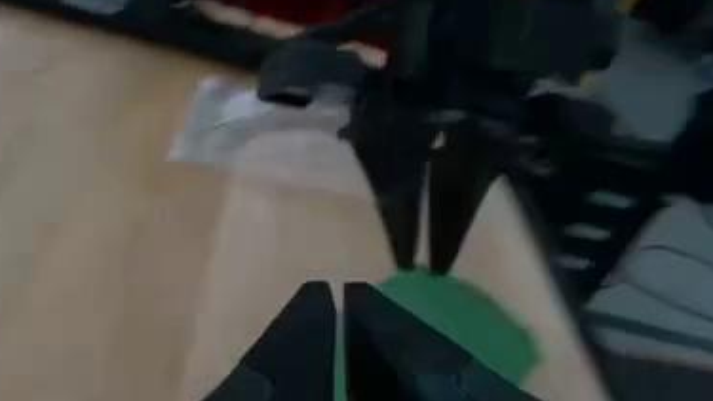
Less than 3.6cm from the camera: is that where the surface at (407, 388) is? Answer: no
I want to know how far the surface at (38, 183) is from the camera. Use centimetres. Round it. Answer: Maybe 36cm.
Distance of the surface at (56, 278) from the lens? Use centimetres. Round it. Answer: 31cm from the camera.
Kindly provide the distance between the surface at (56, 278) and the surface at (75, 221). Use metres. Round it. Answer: Roughly 0.05m.
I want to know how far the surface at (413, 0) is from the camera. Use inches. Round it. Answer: Around 12in.
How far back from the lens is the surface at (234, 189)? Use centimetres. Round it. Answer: Maybe 44cm.
